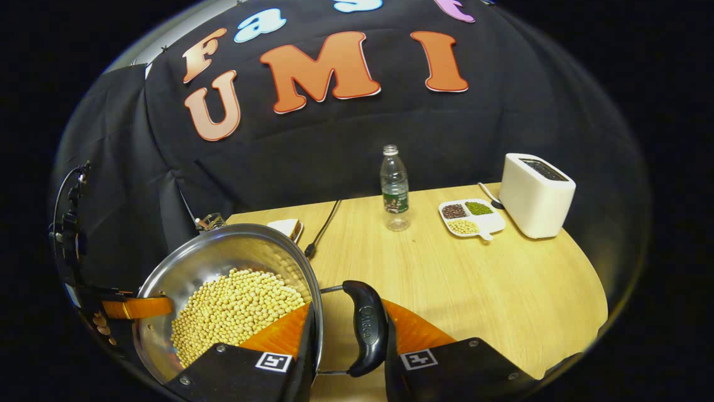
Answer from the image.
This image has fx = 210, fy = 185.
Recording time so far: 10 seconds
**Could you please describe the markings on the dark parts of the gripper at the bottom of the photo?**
They carry square black-and-white markers that look like printed fiducial tags.

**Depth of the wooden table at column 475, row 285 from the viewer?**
28.8 centimetres

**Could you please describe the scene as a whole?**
A gripper is at the handle of a metal pan filled with pale, round beans or similar items, beside a light wooden table. On the table are a clear bottle, a divided white dish with small foods or grains, and a white box-shaped item. Behind it all hangs a dark cloth decorated with colourful letters.

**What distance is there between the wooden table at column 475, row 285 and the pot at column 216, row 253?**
41.4 centimetres

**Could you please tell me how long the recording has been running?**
The recording has been running for 10 seconds.

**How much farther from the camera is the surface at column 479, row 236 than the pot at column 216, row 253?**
19.5 centimetres

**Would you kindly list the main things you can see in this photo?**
I can see a metal pan, a plastic bottle, a divided white dish, a white box-shaped item, a table, a dark cable, colourful letters on a dark cloth, and the gripper's fingers.

